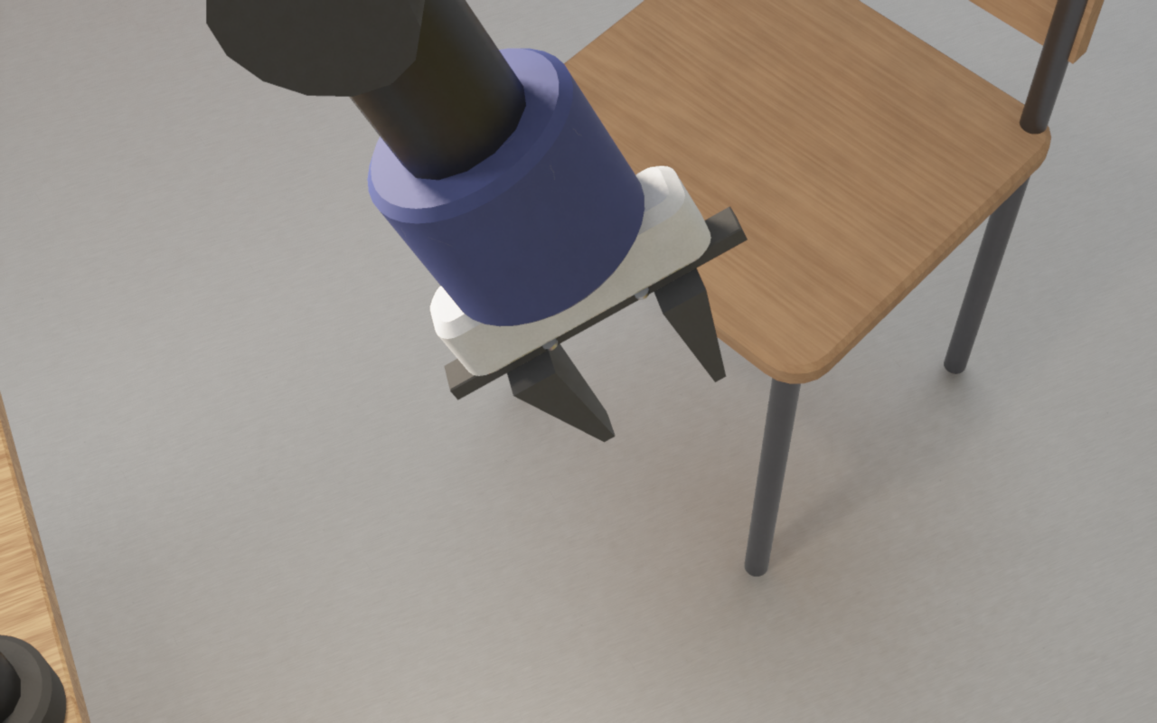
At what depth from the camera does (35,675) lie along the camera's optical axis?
0.87 meters

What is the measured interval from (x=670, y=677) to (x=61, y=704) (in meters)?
1.04

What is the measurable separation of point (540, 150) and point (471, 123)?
0.02 m

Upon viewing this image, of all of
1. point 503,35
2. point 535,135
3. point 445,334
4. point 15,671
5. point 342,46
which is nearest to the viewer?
point 342,46

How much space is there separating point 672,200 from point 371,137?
1809 mm

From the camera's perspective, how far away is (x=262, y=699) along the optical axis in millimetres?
1828

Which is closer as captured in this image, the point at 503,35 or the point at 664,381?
the point at 664,381

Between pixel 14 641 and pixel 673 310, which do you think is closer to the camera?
pixel 673 310

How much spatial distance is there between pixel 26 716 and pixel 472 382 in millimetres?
452

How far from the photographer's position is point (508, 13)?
2.38 m

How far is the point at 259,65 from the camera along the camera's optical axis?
42.6cm

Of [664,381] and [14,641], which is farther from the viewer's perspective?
[664,381]

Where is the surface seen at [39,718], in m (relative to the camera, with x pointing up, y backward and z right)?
(-0.189, -0.860, -0.284)

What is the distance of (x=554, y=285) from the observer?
1.563 feet

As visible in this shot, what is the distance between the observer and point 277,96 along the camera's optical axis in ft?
7.56

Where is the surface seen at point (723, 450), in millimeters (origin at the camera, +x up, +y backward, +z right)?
(-108, -1984, 176)

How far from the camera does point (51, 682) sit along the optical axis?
2.863 feet

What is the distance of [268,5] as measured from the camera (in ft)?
1.34

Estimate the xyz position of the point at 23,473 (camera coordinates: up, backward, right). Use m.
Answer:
(-0.136, -1.989, -0.676)

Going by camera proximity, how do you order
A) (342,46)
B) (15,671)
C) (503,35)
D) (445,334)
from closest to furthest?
(342,46), (445,334), (15,671), (503,35)

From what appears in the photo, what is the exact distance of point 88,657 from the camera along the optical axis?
1.86 m

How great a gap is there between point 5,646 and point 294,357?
1202 mm

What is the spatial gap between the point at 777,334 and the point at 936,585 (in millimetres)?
511
